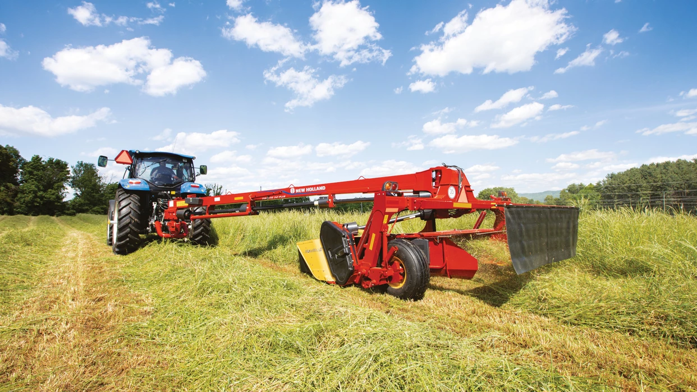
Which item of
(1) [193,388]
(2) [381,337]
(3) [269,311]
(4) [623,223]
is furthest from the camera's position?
(4) [623,223]

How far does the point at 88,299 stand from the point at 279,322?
222 centimetres

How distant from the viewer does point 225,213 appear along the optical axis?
5734 millimetres

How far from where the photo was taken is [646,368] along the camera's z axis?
228cm

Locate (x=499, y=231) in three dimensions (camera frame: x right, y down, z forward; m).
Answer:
(1.79, 0.43, 4.03)

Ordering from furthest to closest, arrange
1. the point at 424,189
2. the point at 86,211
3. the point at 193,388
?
the point at 86,211, the point at 424,189, the point at 193,388

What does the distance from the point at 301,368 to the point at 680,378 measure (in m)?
2.38

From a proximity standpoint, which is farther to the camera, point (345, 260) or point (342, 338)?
point (345, 260)

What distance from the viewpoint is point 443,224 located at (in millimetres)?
8078

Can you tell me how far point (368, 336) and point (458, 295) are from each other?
6.56 ft

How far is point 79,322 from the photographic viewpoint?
9.57ft

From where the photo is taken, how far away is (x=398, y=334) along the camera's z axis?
95.1 inches

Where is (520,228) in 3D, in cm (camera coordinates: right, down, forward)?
(175, 33, 346)

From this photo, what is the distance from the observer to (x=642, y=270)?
3.94 metres

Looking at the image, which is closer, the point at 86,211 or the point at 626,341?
the point at 626,341

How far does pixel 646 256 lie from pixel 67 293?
21.4ft

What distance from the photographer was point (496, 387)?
185cm

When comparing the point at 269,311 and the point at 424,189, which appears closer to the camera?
the point at 269,311

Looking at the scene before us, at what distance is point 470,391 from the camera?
1.82 meters

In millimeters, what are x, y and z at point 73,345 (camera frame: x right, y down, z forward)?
(-2025, 1102, 2502)

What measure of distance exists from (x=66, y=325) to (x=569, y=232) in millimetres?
5392

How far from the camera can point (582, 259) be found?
4.62m

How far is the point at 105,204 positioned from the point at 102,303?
28330 millimetres
